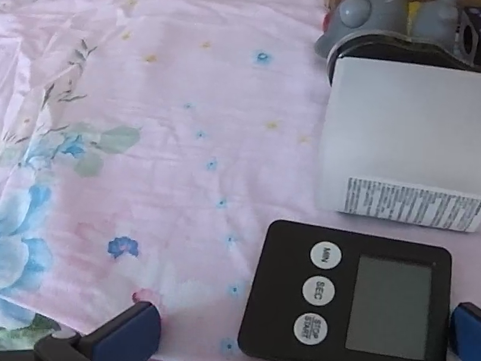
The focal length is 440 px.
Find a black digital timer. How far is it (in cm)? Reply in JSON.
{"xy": [335, 300], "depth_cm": 14.5}
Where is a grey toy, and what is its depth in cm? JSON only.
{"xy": [371, 8], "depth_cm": 20.3}
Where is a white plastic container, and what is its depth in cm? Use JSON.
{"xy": [418, 144], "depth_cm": 14.6}
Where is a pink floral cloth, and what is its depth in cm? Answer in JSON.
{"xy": [104, 144], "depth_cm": 19.7}
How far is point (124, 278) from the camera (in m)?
0.158
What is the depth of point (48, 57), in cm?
23.8
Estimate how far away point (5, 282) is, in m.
0.151
